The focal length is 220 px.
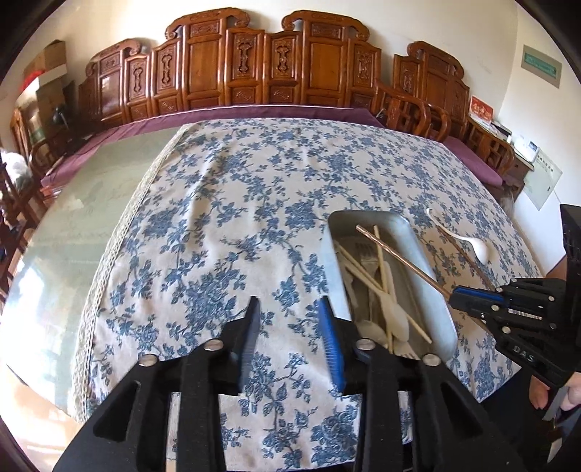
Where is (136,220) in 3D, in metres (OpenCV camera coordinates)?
(-0.265, -0.045, 0.319)

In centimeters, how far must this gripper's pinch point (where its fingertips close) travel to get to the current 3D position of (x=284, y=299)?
12.9

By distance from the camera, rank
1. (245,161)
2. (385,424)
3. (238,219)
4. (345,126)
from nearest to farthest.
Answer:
(385,424), (238,219), (245,161), (345,126)

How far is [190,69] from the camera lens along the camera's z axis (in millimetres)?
902

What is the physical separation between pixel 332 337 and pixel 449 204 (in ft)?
1.62

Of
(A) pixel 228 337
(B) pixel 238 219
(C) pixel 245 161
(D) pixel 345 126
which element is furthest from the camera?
(D) pixel 345 126

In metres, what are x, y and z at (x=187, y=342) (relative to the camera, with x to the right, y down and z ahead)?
(-0.112, 0.105, 0.211)

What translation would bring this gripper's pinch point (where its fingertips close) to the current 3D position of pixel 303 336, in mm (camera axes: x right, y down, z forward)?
(15, 62, 98)

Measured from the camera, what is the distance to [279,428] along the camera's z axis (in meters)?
0.16

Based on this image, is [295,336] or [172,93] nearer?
[295,336]

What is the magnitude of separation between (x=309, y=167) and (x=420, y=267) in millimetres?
292

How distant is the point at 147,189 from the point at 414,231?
1.680 feet

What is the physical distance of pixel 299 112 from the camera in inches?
39.39

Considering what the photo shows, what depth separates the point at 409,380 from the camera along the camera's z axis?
6.2 cm

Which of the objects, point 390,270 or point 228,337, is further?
point 390,270

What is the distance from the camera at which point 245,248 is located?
0.30 meters

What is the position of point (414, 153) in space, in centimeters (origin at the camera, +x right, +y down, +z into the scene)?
(38.1, -28.8, 56.4)

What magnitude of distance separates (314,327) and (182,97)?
1419 mm

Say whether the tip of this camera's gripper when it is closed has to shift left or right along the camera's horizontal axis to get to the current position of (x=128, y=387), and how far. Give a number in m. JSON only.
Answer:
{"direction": "left", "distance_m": 0.056}

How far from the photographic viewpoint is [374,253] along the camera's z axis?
0.996 ft

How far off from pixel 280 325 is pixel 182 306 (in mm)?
119

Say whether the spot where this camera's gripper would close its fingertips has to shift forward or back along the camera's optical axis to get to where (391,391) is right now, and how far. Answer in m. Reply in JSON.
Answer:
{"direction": "back", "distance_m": 0.076}

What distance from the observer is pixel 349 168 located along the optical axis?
0.45 meters

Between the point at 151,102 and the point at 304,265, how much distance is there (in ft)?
4.76

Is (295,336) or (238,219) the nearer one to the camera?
(295,336)

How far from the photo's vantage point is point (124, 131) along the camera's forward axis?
906 mm

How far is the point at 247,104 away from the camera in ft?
3.58
